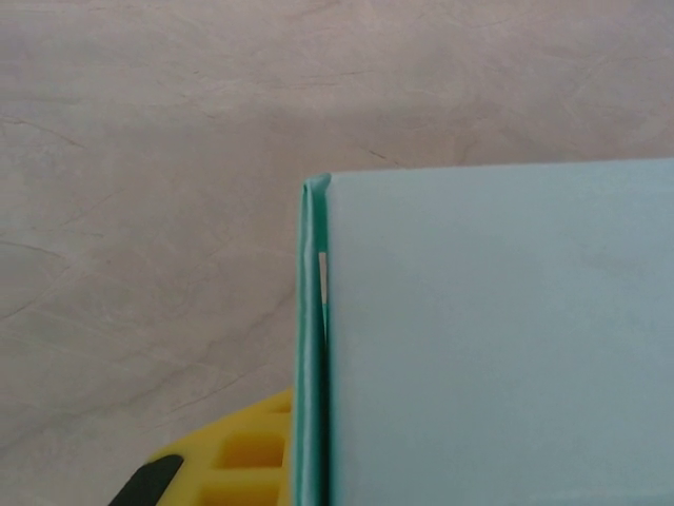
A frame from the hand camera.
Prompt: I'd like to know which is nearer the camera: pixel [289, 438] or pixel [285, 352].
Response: Pixel [289, 438].

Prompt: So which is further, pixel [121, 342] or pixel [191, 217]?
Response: Pixel [191, 217].

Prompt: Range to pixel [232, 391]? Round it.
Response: 0.17 m.

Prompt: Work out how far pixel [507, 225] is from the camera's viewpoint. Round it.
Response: 0.08 m.

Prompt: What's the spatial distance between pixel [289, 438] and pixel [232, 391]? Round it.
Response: 0.11 m.

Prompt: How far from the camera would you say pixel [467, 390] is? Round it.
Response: 0.06 m.

